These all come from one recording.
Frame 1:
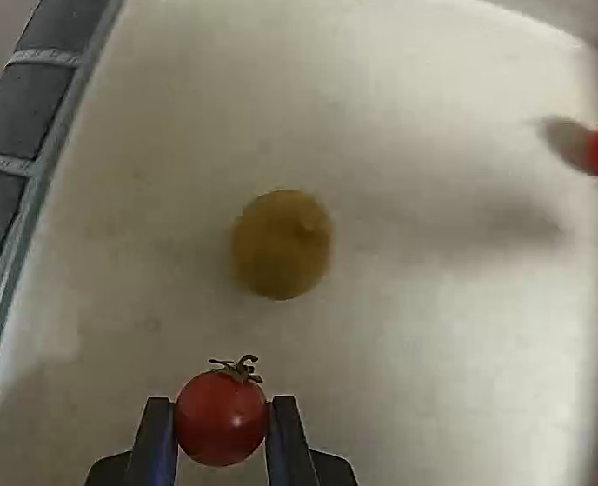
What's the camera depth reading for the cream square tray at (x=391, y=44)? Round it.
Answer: 18cm
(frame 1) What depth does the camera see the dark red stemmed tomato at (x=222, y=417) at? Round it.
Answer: 11cm
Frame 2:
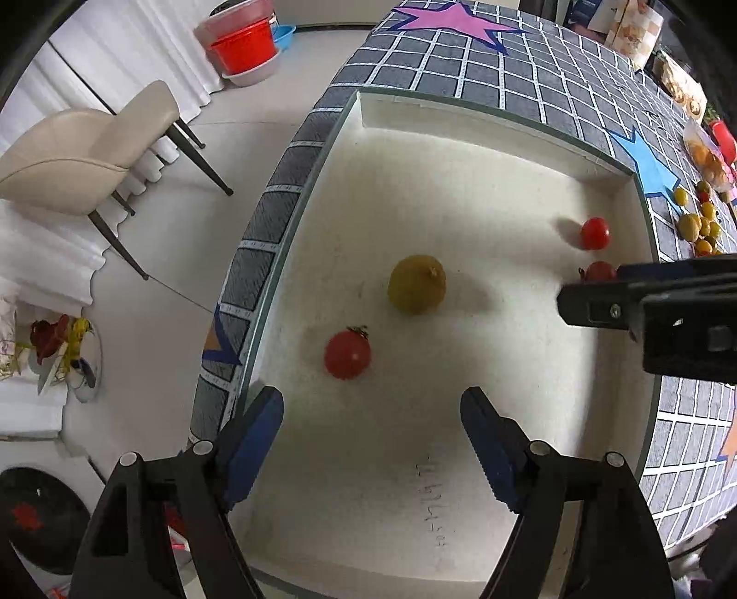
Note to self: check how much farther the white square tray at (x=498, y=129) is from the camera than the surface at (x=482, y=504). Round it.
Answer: 3cm
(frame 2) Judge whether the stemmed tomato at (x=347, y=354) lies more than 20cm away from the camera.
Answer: nope
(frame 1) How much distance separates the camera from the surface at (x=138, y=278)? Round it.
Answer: 15cm
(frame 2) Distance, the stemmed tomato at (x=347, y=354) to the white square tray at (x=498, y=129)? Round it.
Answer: 17cm
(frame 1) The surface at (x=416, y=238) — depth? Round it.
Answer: 16cm
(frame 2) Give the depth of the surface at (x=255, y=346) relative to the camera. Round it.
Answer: 11cm
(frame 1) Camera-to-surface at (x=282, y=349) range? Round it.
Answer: 14cm
